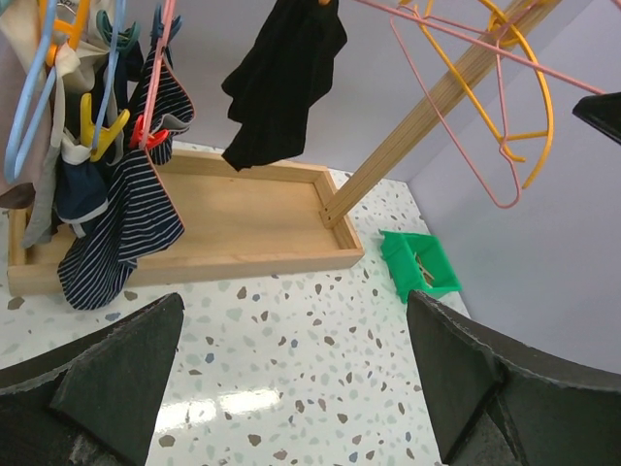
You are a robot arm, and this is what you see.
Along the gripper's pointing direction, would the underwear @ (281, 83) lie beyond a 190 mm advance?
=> Yes.
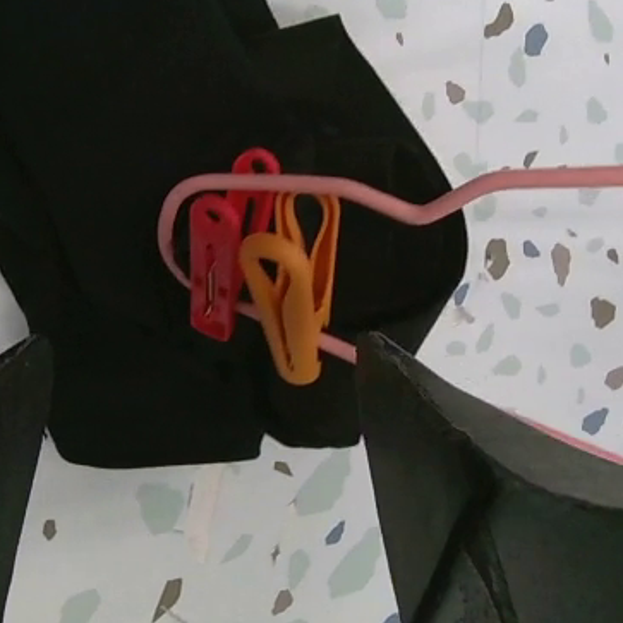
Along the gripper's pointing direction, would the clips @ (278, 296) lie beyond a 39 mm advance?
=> No.
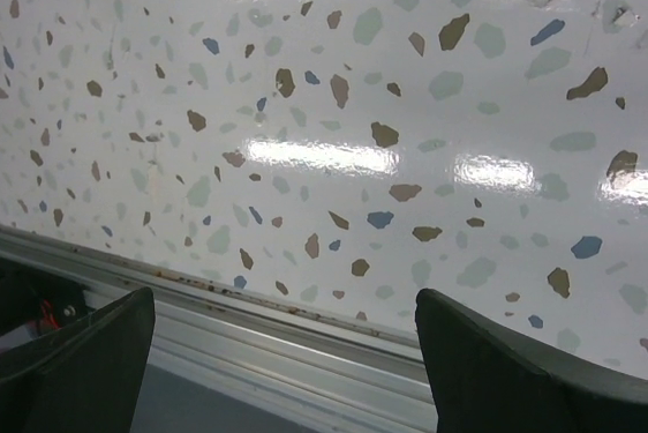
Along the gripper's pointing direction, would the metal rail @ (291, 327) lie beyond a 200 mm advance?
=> No.
